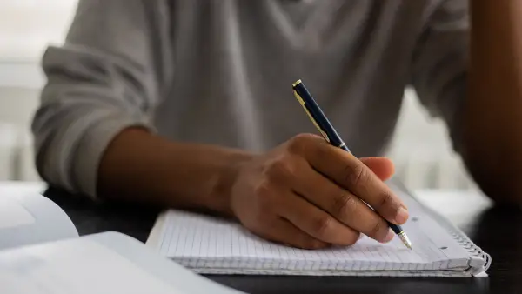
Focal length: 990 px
Can you tell how far the spot at pixel column 480, row 116 is from the camera?

0.874 m

how about the spiral notebook, is it farther than 0.4 m from the camera

Yes

How far away from the viewer does the pen sit?

0.650 m

Which one's further back, the spot at pixel column 94, row 116 or the gold pen clip?

The spot at pixel column 94, row 116

the camera and the spot at pixel column 489, row 45 more than 0.57 m apart?

Yes

Does the gap between the lens and the spot at pixel column 485, row 70 exceed 0.42 m?

Yes

